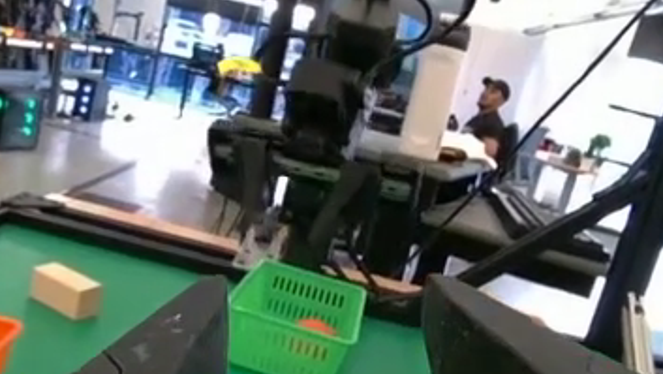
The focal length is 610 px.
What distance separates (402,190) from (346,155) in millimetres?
569

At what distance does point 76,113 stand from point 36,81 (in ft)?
2.300

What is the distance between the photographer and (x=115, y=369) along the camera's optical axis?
6.7 centimetres

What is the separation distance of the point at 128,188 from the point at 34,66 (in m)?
1.663

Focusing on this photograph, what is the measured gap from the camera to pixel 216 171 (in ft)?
1.783

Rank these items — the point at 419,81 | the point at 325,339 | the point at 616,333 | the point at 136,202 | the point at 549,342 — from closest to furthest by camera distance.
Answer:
the point at 549,342 → the point at 325,339 → the point at 616,333 → the point at 419,81 → the point at 136,202

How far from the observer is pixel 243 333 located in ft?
1.632

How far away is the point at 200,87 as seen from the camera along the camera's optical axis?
5.053 metres

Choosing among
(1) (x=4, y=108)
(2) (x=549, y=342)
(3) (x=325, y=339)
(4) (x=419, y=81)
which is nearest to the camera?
(2) (x=549, y=342)

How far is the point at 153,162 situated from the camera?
4783 millimetres

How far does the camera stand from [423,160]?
1.128m

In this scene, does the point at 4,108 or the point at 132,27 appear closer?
the point at 4,108

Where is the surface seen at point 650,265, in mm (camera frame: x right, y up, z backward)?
(350, -88, -707)

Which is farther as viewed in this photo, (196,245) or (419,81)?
(419,81)

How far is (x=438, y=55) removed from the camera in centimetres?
111.0

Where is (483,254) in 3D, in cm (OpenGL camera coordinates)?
(25.1, -11.4, -104.9)

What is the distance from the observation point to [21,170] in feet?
12.116

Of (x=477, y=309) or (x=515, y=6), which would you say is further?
(x=515, y=6)

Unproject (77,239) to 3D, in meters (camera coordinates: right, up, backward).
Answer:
(-0.301, -0.062, -0.692)

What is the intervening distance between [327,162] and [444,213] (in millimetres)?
663

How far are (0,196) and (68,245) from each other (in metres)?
3.006

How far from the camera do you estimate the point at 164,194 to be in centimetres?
399.1

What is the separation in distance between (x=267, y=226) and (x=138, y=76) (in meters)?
4.638
